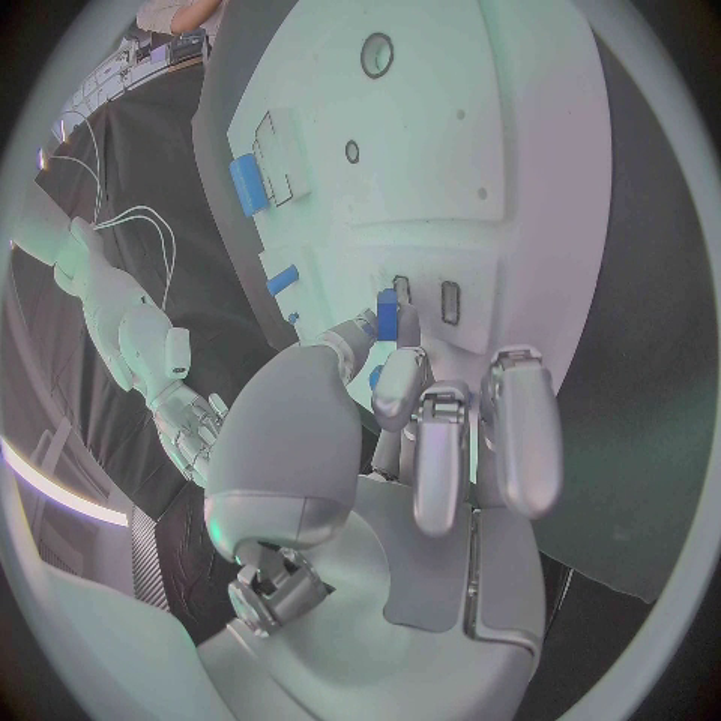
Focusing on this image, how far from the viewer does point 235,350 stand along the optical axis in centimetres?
112.1

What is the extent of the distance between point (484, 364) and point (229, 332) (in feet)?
4.258

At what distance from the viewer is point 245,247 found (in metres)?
0.384

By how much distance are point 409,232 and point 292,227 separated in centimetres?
15.3

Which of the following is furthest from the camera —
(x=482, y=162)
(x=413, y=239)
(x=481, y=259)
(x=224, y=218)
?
(x=224, y=218)

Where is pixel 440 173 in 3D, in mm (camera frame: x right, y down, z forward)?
(38, -75, 80)

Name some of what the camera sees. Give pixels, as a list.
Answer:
- small blue peg (385, 314)

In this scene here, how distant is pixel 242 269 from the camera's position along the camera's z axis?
47.9 centimetres

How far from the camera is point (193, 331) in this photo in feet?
2.875

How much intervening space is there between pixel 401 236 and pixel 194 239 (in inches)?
45.41

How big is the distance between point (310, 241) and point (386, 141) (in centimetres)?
12.8

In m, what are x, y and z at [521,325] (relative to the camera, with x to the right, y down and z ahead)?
(0.090, -0.017, 0.095)

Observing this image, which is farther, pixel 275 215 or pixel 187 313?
pixel 187 313

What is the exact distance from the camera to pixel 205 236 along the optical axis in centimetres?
77.5

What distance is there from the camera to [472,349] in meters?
0.121

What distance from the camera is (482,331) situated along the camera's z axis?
0.109 meters

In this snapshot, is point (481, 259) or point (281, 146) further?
point (281, 146)

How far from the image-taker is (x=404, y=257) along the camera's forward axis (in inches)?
4.90
